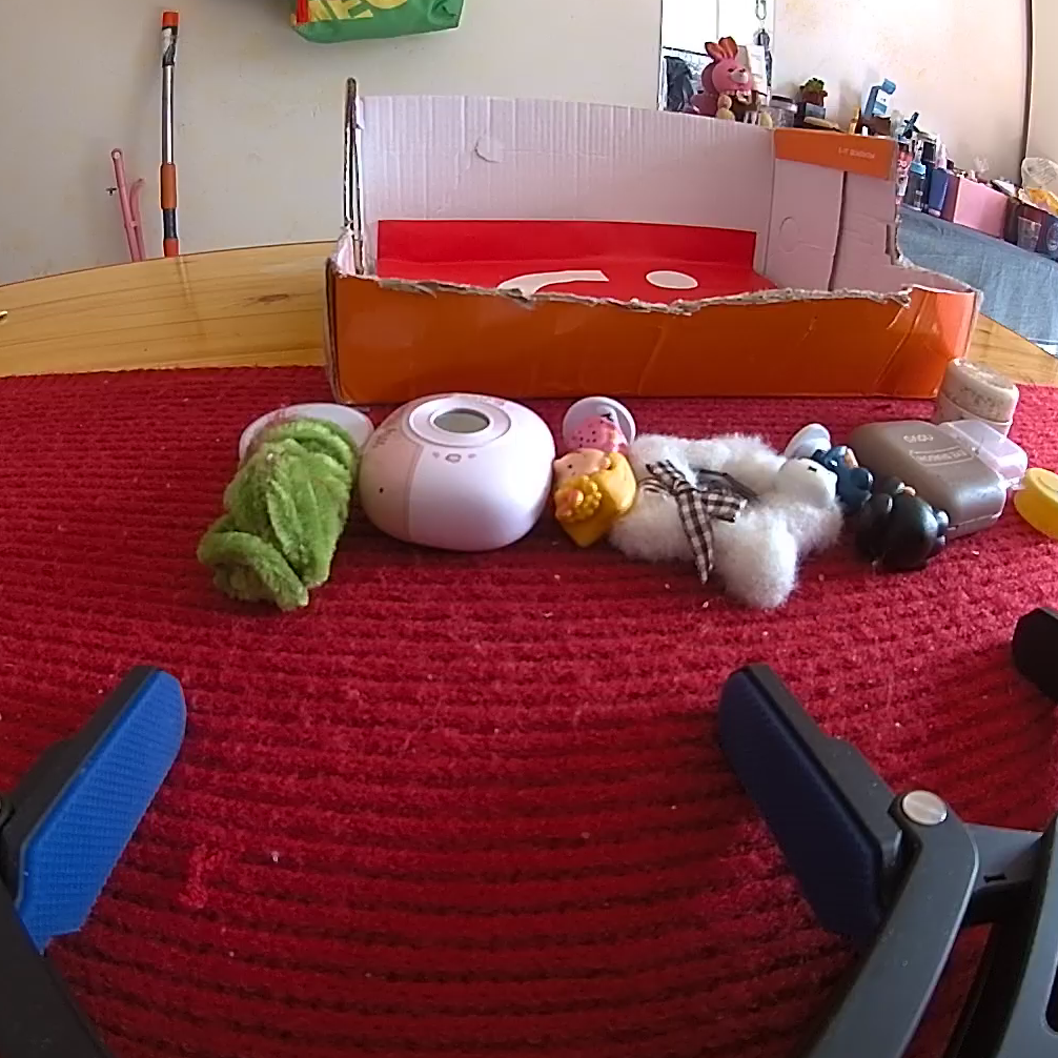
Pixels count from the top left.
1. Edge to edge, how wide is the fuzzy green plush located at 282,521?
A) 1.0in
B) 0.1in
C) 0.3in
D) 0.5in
A
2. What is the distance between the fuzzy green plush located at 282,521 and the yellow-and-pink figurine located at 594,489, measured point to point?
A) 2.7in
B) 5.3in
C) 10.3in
A
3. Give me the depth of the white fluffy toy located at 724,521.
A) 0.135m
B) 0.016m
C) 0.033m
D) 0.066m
A
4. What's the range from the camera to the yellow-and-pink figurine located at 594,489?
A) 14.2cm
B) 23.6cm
A
